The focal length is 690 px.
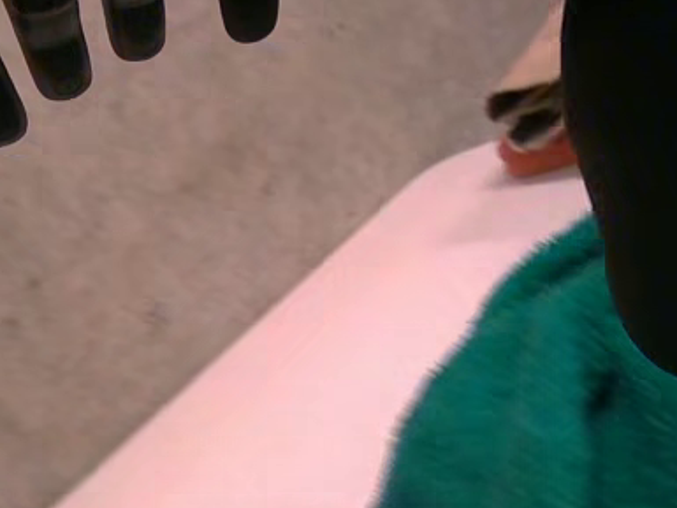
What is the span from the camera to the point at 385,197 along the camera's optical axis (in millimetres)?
884

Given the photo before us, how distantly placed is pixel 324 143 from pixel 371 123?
0.281ft

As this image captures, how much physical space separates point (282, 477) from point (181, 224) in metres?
0.372

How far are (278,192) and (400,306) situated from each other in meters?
0.299

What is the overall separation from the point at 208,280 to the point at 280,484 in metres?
0.356

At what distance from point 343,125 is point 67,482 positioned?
51.7 centimetres

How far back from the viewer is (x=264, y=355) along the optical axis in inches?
24.13

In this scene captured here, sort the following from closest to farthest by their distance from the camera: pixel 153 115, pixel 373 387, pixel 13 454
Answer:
pixel 373 387 → pixel 13 454 → pixel 153 115

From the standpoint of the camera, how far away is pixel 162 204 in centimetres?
68.8

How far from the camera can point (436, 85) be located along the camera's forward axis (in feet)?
3.216

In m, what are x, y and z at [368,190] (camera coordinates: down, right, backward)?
(-0.077, 0.035, -0.867)

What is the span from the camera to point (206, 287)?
0.703 metres

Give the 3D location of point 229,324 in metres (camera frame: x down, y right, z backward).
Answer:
(0.074, -0.114, -0.712)

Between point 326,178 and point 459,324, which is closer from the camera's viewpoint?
point 459,324

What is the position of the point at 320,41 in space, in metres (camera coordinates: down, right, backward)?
(-0.258, -0.023, -0.861)

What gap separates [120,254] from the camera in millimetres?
652

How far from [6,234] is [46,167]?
7.5 centimetres

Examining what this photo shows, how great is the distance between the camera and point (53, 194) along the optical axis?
620 millimetres

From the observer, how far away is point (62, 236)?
61.9 cm

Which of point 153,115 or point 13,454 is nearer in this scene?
point 13,454

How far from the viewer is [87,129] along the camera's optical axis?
0.652 meters

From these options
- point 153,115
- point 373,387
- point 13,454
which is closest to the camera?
point 373,387
